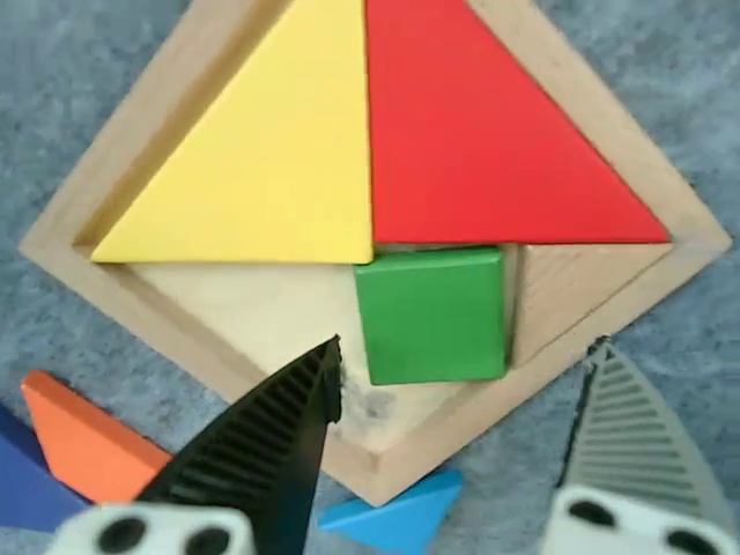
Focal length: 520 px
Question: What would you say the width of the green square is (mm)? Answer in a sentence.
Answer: The green square has a width of 34 millimeters.

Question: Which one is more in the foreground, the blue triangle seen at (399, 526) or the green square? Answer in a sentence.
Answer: Looking at the blue triangle seen at (399, 526) and the green square, what sits nearer the lens is the green square.

